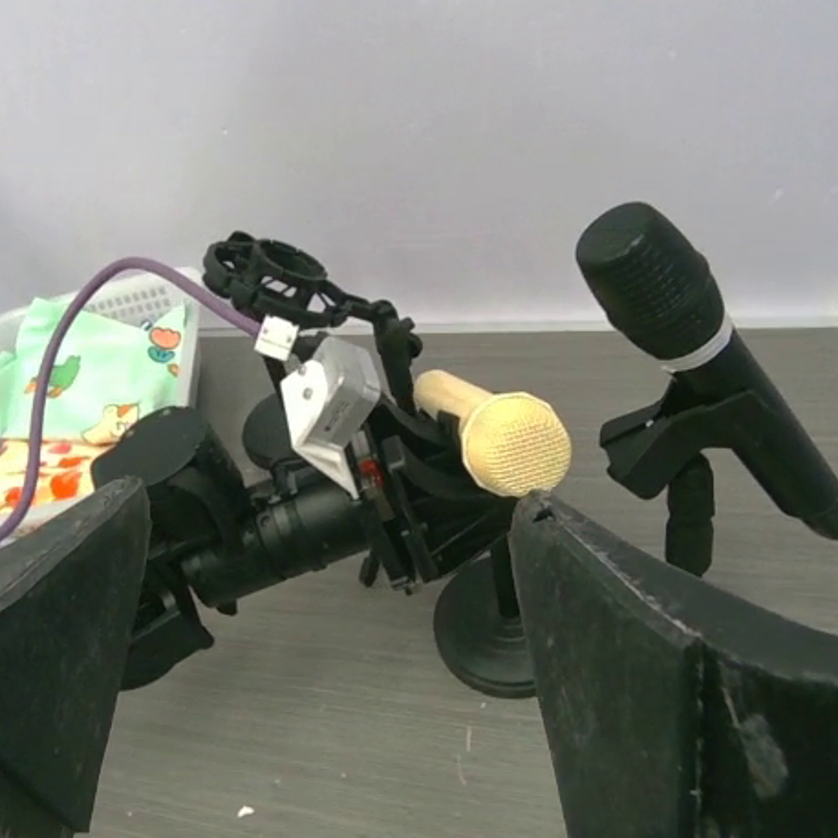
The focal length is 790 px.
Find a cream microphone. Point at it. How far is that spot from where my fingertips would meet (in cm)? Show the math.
Where the fingertips would meet: pixel (325, 505), depth ≈ 14.9 cm
Cream microphone: pixel (515, 445), depth ≈ 35.0 cm
Ahead = object depth − fingertip depth = 35.0 − 14.9 = 20.1 cm
Right of the fingertips ≈ 8.0 cm
Down from the fingertips ≈ -0.2 cm
Straight-line distance = √(ahead² + right² + down²) = √(20.1² + 8.0² + (-0.2)²) = 21.6 cm
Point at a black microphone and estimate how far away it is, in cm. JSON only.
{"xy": [644, 269], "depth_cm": 31.1}
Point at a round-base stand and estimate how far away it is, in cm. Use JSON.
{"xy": [478, 628], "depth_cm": 55.5}
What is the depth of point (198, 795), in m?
0.53
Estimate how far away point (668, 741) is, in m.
0.08
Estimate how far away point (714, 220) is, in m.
0.72
